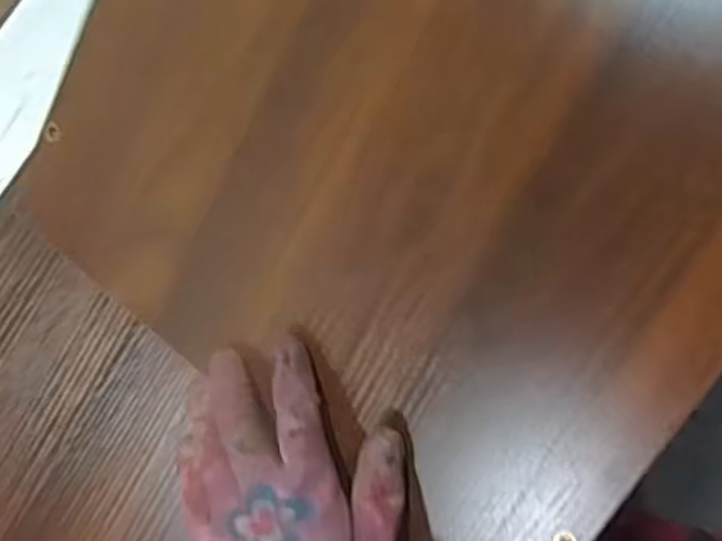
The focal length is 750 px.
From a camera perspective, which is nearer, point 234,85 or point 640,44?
point 640,44

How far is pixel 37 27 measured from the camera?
1.951ft

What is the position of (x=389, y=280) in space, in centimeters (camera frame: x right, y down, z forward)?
(1.6, 0.3, 37.5)

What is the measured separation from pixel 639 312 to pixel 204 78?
0.813ft

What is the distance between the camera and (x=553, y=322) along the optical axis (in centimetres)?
34.3

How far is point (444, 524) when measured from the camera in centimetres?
38.5

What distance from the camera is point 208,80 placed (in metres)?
0.40

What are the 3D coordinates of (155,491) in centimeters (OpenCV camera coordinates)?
(-10.7, 11.5, 43.9)

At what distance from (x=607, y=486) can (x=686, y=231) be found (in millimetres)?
121

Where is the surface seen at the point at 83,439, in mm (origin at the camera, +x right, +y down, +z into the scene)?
(-150, 90, 453)

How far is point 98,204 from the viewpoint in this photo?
1.478 ft

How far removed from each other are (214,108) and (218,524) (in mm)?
209

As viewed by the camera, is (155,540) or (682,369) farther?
(155,540)

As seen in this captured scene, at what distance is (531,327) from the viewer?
34.8 cm

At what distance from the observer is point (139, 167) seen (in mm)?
429

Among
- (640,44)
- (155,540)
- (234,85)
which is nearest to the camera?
(640,44)

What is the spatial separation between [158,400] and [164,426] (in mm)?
15

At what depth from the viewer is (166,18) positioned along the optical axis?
1.310 feet

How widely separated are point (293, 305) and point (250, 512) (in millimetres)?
100

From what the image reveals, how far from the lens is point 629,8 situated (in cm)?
29.3

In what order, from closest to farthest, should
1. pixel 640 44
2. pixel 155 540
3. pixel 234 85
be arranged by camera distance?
1. pixel 640 44
2. pixel 234 85
3. pixel 155 540

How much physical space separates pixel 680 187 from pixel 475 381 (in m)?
0.13
